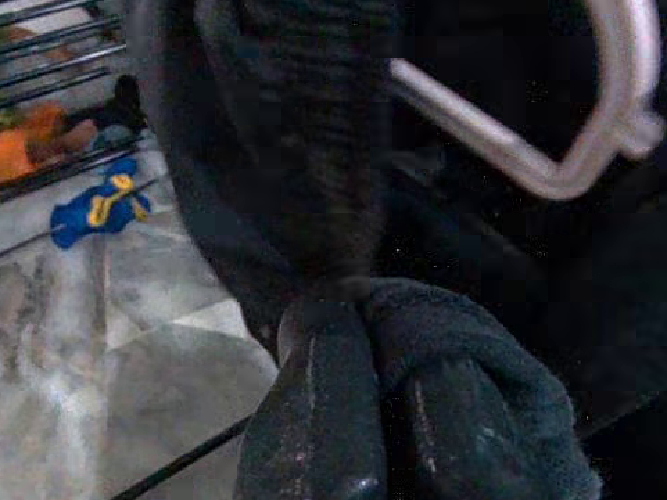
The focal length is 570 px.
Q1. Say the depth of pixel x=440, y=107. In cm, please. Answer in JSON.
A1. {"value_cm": 13.9}

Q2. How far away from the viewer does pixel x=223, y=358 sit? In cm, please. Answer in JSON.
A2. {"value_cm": 87.3}

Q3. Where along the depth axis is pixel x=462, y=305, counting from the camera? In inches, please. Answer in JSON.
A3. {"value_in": 3.2}

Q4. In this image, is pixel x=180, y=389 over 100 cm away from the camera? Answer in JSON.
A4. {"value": false}

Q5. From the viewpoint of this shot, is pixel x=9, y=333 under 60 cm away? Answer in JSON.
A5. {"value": false}

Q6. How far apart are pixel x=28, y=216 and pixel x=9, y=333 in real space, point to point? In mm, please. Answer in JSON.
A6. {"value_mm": 257}

